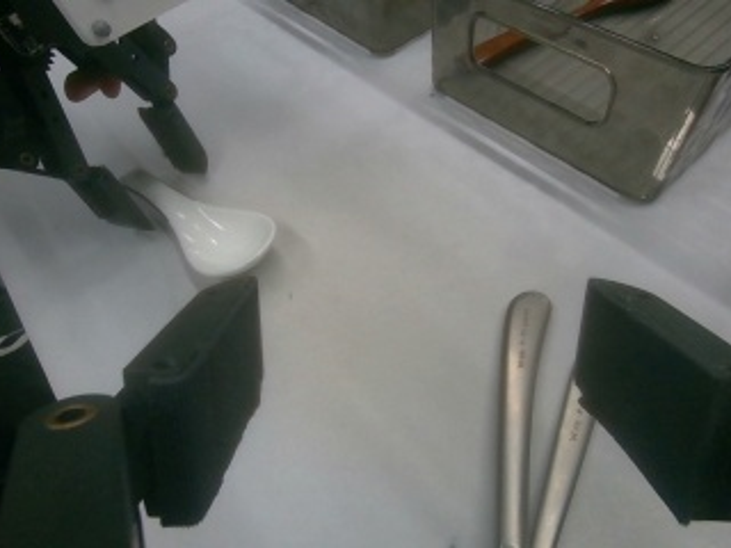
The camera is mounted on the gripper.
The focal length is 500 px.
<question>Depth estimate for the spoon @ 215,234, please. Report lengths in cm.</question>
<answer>25.2</answer>
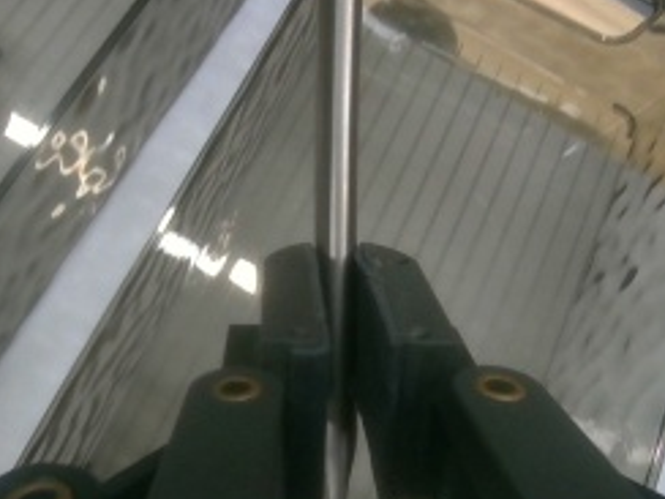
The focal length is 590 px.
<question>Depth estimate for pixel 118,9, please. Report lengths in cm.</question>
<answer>25.1</answer>
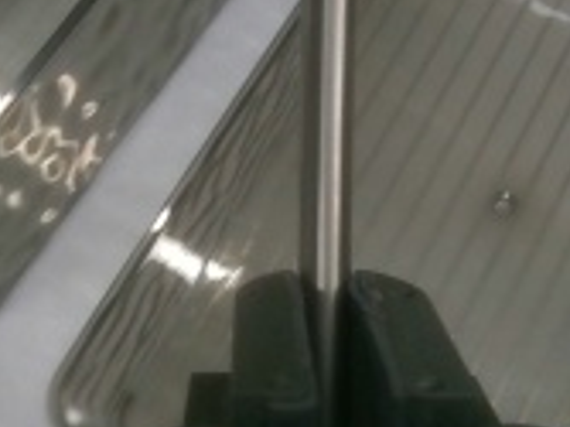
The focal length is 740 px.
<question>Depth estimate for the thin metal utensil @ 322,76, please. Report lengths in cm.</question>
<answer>9.2</answer>
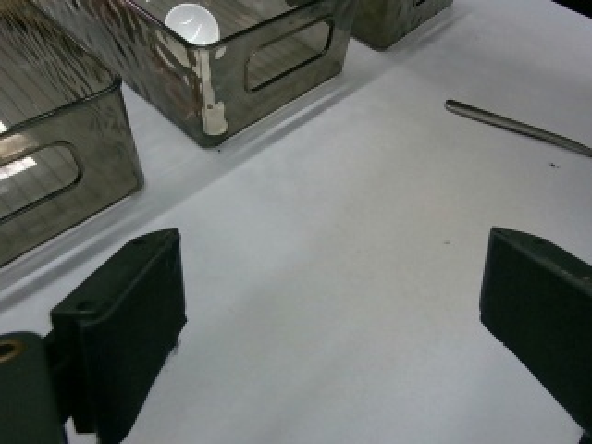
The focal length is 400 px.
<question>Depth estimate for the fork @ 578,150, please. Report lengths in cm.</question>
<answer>31.7</answer>
